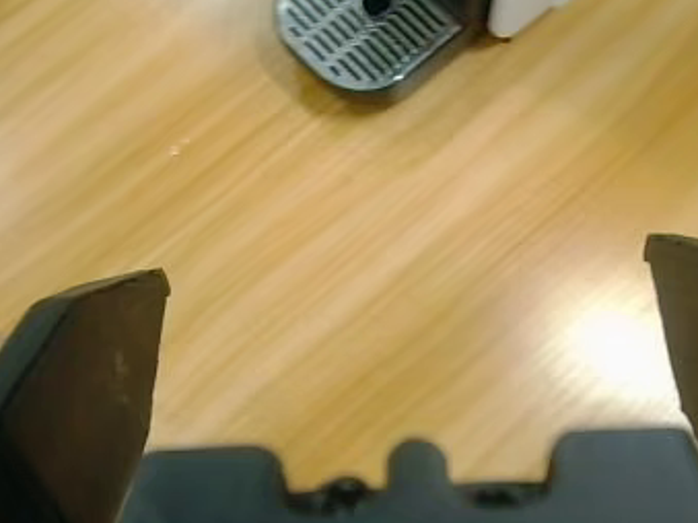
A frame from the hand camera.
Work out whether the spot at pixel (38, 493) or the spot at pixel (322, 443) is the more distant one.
The spot at pixel (322, 443) is farther.
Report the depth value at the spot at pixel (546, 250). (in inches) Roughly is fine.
12 inches from the camera.
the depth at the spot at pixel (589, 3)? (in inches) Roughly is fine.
The spot at pixel (589, 3) sits about 14 inches away.
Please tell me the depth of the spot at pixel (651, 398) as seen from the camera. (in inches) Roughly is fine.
Roughly 11 inches from the viewpoint.
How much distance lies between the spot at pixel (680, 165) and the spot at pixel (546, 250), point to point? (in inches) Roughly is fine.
Close to 4 inches.
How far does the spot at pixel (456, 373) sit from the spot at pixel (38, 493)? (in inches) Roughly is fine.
Close to 9 inches.
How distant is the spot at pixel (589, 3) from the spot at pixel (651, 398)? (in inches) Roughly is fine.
Looks like 9 inches.
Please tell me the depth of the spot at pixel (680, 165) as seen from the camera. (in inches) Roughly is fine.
That's 13 inches.
